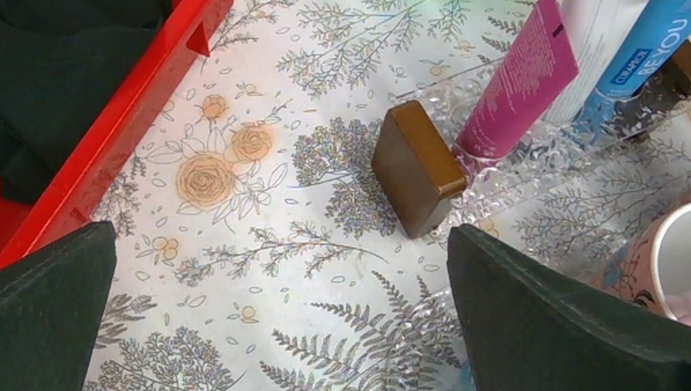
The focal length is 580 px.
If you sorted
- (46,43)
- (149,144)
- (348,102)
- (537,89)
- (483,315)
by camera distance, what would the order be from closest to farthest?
(483,315) < (537,89) < (46,43) < (149,144) < (348,102)

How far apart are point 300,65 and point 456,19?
12.8 cm

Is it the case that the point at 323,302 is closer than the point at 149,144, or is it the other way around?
the point at 323,302

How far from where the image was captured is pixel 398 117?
1.067 feet

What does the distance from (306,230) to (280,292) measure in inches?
1.70

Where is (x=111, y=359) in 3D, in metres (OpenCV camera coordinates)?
(-0.138, 0.096, 0.336)

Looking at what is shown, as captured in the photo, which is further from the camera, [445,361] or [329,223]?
[329,223]

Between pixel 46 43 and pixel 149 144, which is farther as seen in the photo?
pixel 149 144

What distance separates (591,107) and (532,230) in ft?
0.283

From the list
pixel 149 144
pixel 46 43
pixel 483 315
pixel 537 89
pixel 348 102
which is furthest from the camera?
pixel 348 102

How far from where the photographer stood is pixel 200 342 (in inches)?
13.58

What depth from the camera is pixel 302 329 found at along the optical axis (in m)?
0.354

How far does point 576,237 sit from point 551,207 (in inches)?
0.96

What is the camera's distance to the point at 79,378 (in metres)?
0.123

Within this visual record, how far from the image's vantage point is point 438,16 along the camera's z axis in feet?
1.473

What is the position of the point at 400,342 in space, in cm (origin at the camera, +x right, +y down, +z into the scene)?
(3.2, 8.7, 35.7)

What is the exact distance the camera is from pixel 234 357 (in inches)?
13.55

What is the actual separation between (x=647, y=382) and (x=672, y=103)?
0.340m

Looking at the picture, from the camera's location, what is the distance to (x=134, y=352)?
33.9 centimetres

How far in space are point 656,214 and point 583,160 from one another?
5.7 centimetres

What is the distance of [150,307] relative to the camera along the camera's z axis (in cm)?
34.9

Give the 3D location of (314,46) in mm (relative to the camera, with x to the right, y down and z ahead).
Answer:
(-24, -111, 429)

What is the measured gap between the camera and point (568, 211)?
0.399 metres
